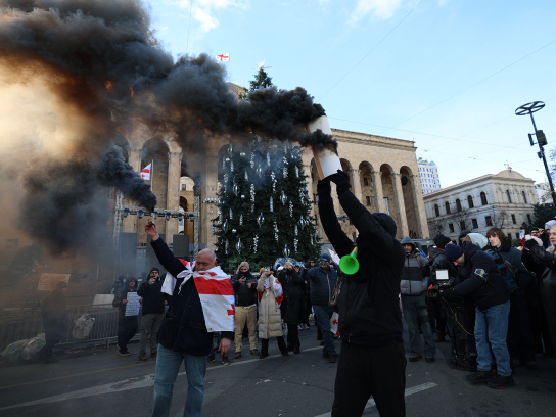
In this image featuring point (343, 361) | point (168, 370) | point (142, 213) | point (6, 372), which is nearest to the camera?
point (343, 361)

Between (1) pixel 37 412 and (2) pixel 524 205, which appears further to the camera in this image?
(2) pixel 524 205

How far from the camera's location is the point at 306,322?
8508 millimetres

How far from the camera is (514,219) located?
156ft

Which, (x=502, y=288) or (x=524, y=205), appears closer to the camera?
(x=502, y=288)

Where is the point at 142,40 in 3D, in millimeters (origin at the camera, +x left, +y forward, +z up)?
(1880, 4406, 2365)

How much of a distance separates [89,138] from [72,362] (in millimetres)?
5697

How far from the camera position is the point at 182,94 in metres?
4.20

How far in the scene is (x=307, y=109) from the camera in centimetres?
340

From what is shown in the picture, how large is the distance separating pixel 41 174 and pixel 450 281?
7.19 meters

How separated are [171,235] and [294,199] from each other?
1163 cm

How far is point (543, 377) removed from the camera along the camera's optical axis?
13.3ft

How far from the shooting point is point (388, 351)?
1.98m

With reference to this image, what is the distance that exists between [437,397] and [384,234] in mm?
3041

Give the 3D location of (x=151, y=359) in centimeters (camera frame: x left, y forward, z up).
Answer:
(294, 739, -356)

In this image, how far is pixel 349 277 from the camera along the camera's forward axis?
7.73ft

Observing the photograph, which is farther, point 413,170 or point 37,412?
point 413,170

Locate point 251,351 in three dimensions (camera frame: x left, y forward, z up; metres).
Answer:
(0.57, 6.97, -3.27)

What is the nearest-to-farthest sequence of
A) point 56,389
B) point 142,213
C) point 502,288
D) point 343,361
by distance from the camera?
point 343,361, point 502,288, point 56,389, point 142,213

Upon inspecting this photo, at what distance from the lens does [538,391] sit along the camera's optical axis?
3595 millimetres

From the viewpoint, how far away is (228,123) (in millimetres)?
4232

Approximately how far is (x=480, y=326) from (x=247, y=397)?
11.4 ft

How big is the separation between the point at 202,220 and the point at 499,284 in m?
19.7
